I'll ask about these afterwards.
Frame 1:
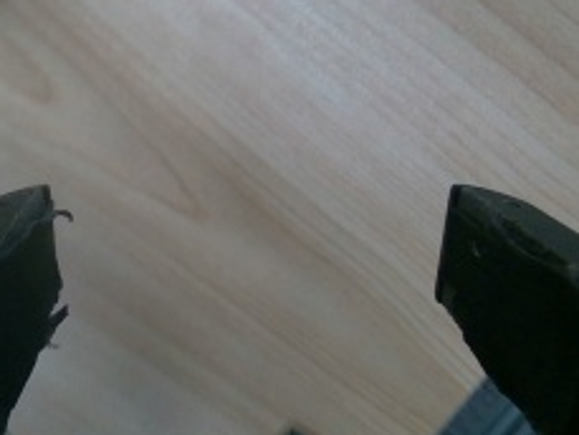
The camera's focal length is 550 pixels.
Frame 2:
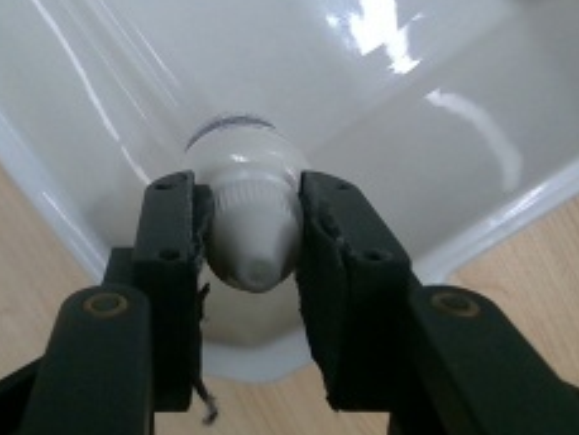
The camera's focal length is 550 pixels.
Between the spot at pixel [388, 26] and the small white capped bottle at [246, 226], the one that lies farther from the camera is the spot at pixel [388, 26].
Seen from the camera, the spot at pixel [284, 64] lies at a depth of 22 centimetres.
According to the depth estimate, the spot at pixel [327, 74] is 22 centimetres from the camera.
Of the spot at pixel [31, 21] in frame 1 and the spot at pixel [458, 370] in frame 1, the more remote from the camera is the spot at pixel [458, 370] in frame 1.
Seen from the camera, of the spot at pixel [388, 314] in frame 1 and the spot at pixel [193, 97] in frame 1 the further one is the spot at pixel [388, 314] in frame 1.
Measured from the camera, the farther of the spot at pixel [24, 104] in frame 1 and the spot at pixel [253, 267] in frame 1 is the spot at pixel [253, 267] in frame 1.
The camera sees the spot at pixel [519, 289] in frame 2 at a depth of 25 centimetres.
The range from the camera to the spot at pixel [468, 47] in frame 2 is 22 centimetres.
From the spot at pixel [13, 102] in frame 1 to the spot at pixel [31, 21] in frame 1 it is 2 centimetres.
